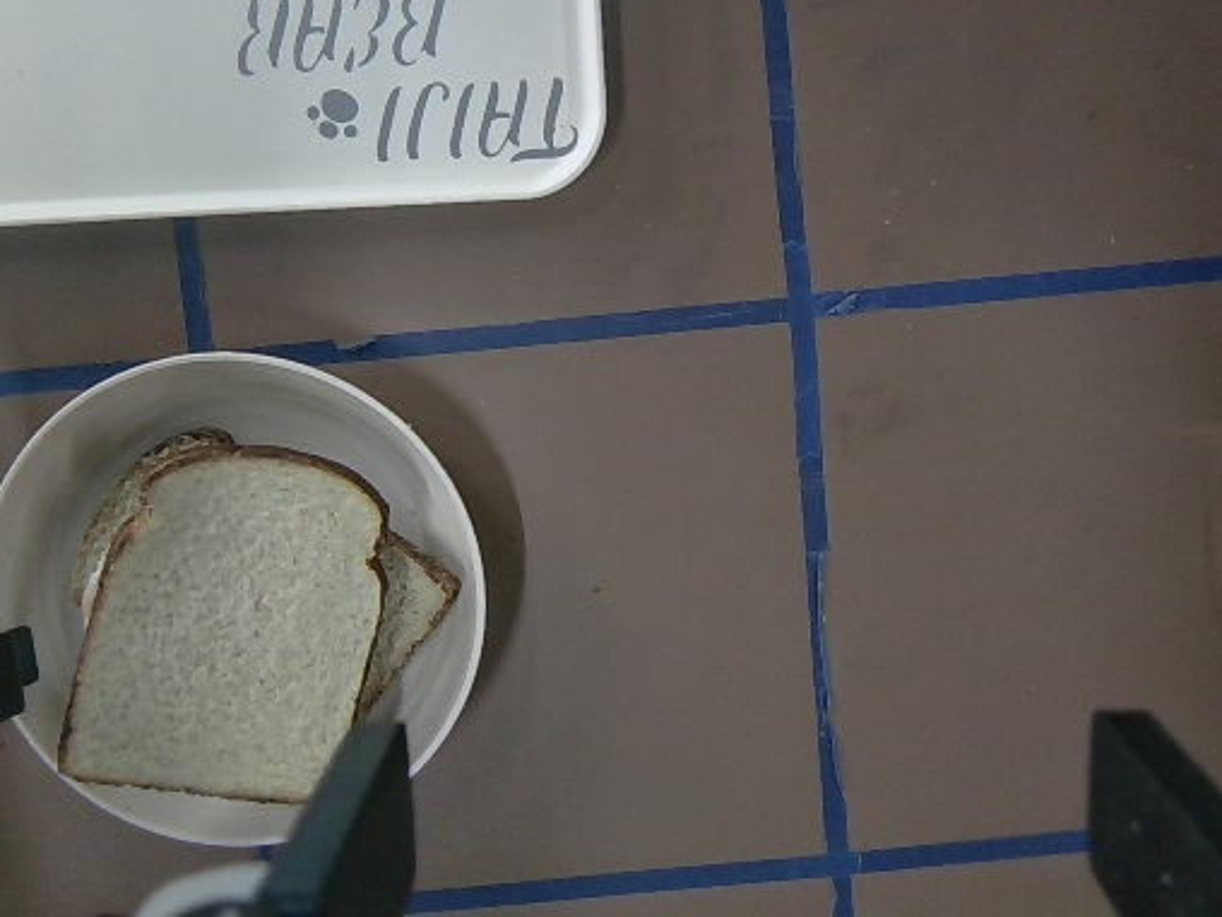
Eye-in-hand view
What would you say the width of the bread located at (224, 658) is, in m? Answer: 0.101
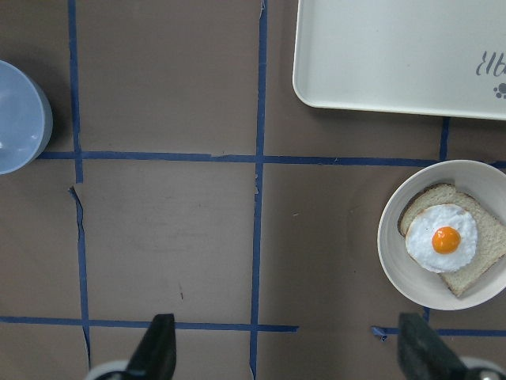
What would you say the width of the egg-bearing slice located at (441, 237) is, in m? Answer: 0.090
